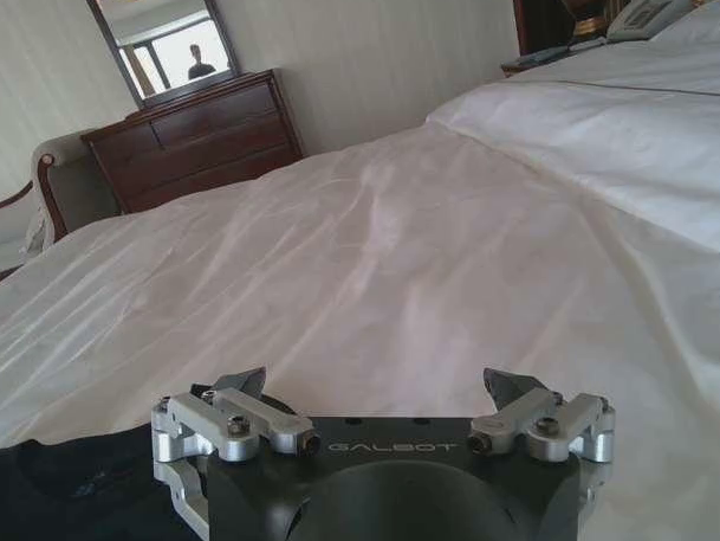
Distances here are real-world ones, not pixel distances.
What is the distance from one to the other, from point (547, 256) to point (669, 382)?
187mm

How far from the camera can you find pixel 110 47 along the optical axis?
272.1 cm

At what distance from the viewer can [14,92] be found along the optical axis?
9.220ft

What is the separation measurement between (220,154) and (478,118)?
6.419ft

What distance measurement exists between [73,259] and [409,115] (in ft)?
8.191

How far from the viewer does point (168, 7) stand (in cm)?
268.9

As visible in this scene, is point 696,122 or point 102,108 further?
point 102,108

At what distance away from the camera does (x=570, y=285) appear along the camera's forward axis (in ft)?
1.338

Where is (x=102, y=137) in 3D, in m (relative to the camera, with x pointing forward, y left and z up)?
(2.541, 1.436, 0.738)

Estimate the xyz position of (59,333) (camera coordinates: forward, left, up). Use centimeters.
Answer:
(65.7, 43.4, -9.1)

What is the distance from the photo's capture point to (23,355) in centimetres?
63.3

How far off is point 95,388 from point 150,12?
114.58 inches

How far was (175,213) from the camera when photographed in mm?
1108

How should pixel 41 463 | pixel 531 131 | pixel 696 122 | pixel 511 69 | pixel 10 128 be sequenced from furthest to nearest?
pixel 10 128 → pixel 511 69 → pixel 531 131 → pixel 696 122 → pixel 41 463

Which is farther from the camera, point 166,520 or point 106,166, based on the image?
point 106,166

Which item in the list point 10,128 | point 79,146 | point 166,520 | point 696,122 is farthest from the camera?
point 10,128

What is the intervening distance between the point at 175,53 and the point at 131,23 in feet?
0.925

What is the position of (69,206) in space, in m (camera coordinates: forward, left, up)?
(2.525, 1.613, 0.354)

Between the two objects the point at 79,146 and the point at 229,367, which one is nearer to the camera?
the point at 229,367

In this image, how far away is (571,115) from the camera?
2.277ft

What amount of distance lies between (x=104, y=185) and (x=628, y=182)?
9.866 feet

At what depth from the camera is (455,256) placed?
510mm

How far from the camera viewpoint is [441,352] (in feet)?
1.257
